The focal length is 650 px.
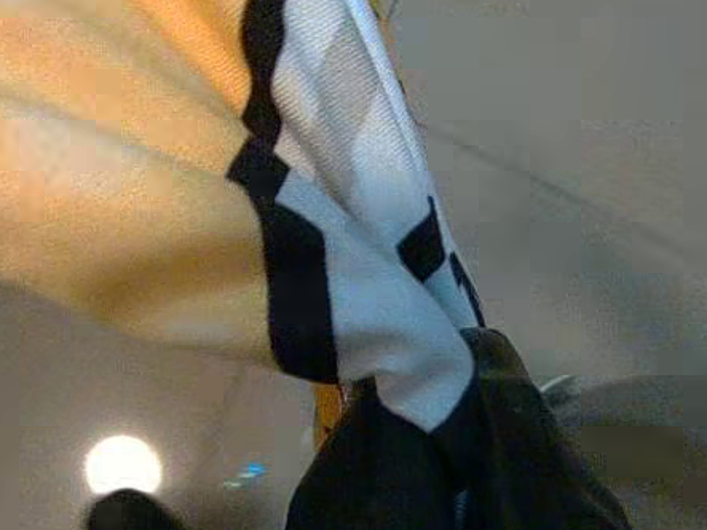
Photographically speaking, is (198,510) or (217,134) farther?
(198,510)

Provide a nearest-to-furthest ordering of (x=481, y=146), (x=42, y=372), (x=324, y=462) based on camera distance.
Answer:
1. (x=324, y=462)
2. (x=42, y=372)
3. (x=481, y=146)

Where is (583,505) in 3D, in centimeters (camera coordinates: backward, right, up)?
(-6.1, 2.2, -2.3)

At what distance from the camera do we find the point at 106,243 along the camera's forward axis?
0.067 metres

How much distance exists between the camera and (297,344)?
0.225 ft

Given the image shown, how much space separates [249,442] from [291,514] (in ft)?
1.920

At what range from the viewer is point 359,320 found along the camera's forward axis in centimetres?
6.8

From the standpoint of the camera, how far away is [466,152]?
0.754 m

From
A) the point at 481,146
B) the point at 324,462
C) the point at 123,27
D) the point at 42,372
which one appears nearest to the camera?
the point at 324,462

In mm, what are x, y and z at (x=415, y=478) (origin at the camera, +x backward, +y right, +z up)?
(-63, 6, -21)

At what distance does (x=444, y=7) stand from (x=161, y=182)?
2.593 feet

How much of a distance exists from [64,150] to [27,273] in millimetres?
13

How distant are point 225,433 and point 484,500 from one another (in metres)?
0.592

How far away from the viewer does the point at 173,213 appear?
6.9 cm

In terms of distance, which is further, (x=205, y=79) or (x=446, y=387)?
(x=205, y=79)

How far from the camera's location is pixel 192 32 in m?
0.090

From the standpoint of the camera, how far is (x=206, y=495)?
0.612 meters

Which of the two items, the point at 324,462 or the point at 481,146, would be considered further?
the point at 481,146

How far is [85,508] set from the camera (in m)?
0.583

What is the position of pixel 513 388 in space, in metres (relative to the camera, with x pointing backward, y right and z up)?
(-0.070, 0.017, -0.013)

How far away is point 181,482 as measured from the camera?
1.998ft

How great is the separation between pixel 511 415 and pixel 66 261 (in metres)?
0.048

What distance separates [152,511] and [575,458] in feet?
1.934
